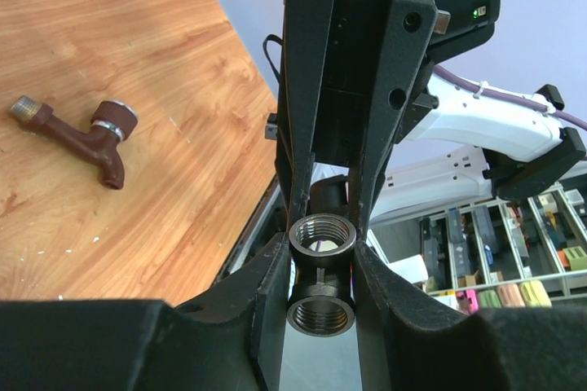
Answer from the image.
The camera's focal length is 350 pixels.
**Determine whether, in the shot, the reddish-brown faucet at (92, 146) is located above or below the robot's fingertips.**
In the shot, the reddish-brown faucet at (92, 146) is above the robot's fingertips.

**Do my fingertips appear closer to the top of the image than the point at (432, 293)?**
Yes.

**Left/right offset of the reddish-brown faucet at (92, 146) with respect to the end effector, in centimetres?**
It comes to 22.3 centimetres to the left.

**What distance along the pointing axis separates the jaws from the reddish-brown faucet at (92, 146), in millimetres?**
Roughly 167 millimetres ahead of the tips.

